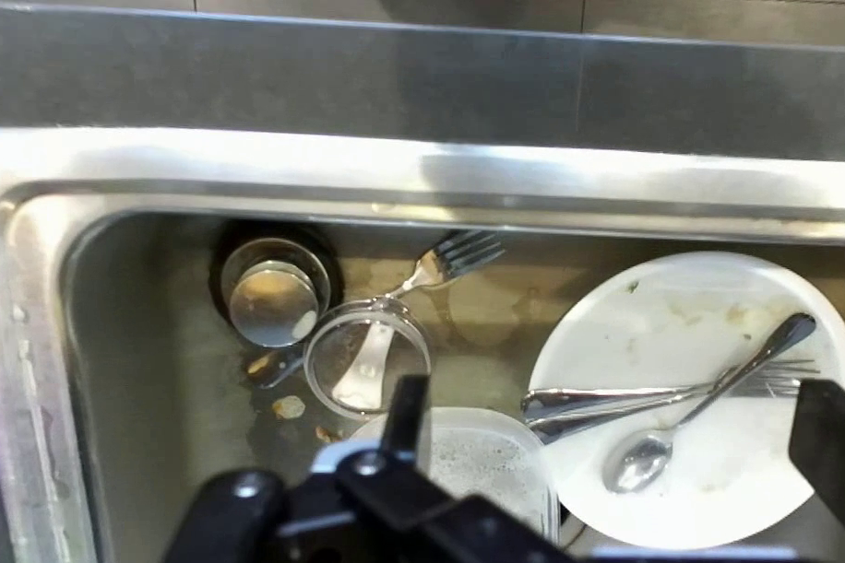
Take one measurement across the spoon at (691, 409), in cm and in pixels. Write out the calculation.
Real size ≈ 17.2 cm
Opposite edges: (607, 488), (795, 313)
Size in the image = √((795 − 607)² + (488 − 313)²) = 257 px
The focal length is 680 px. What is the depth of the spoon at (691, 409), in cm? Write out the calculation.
Distance = focal length × real size ÷ size in the image = 680 × 17.2 ÷ 257 = 45.5 cm
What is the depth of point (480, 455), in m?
0.435
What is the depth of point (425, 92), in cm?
28.7
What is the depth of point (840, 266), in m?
0.432
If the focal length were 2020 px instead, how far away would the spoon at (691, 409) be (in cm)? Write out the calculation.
Distance = focal length × real size ÷ size in the image = 2020 × 17.2 ÷ 257 = 135.2 cm
